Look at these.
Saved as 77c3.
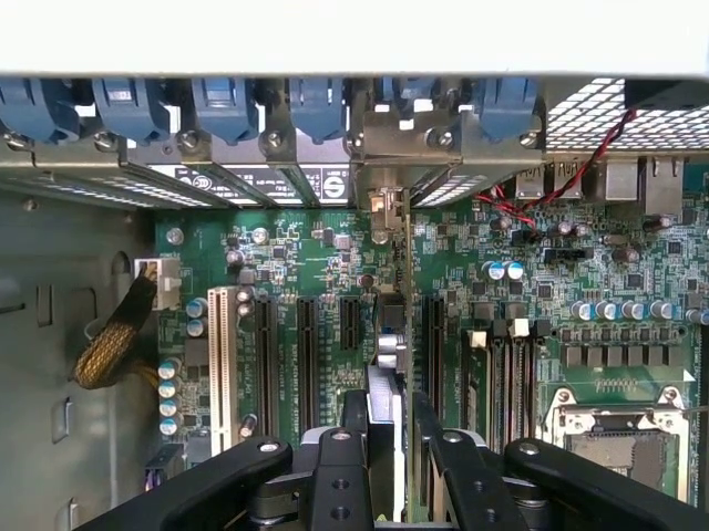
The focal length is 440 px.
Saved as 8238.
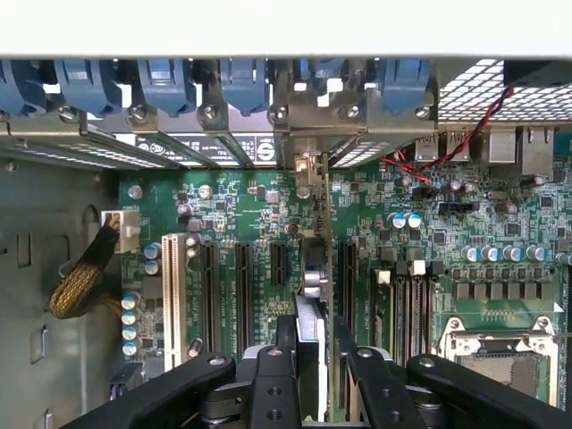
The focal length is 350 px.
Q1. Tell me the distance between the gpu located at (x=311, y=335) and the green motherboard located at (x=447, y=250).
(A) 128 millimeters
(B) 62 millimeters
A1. A

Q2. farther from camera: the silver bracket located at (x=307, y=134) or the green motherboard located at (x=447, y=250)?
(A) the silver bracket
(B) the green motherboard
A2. B

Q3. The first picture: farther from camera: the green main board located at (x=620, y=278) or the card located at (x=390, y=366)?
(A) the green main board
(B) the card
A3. A

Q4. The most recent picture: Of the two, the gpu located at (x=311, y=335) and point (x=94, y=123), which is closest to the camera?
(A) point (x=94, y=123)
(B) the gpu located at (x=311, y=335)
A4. A

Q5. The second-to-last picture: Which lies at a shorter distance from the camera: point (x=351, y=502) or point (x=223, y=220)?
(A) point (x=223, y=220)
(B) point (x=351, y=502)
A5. B

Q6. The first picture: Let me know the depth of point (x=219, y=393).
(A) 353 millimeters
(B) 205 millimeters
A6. B

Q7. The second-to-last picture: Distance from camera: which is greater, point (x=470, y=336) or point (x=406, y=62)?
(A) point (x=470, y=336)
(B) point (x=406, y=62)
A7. A

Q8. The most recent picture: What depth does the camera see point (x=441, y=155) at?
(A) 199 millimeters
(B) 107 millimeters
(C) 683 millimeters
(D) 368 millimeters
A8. A

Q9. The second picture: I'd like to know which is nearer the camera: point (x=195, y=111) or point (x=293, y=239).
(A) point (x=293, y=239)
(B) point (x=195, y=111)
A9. B

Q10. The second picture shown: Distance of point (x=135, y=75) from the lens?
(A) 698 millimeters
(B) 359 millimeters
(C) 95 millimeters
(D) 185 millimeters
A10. C

